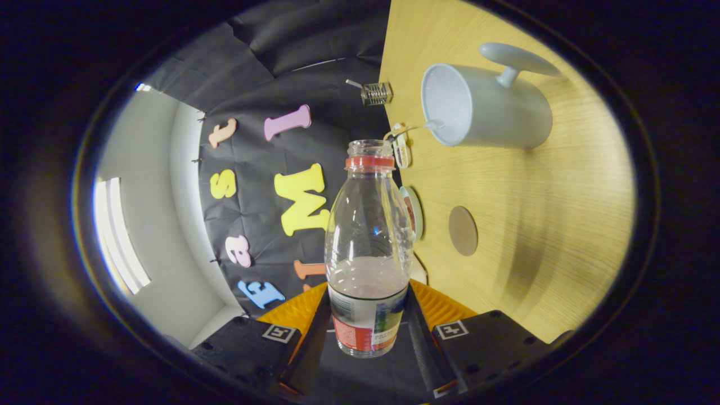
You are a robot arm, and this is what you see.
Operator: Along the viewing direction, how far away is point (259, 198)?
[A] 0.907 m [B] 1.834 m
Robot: [A] 0.907 m
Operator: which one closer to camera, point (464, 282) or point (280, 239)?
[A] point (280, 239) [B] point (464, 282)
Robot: [B] point (464, 282)
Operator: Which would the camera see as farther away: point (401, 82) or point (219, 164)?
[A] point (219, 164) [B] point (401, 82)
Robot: [A] point (219, 164)
